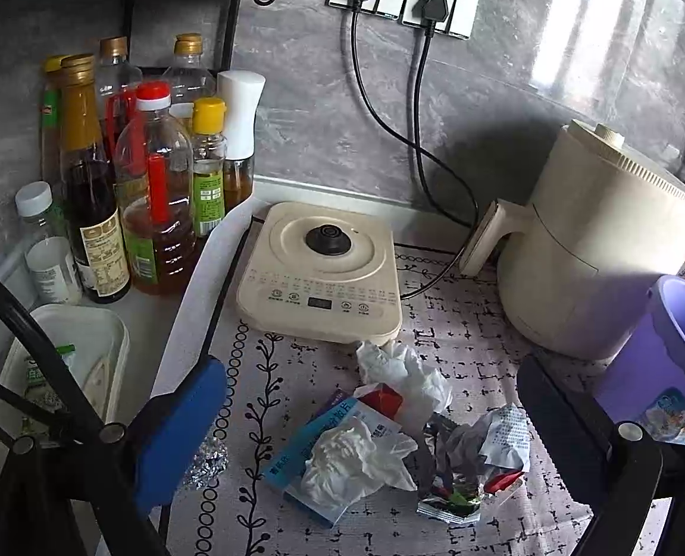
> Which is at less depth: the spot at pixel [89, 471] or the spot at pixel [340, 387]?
The spot at pixel [89, 471] is closest.
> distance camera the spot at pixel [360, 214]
Maybe 51.7 centimeters.
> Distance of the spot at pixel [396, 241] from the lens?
Looks like 53.7 centimeters.
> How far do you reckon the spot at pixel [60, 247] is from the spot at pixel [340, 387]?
Looks like 31.0 centimeters.
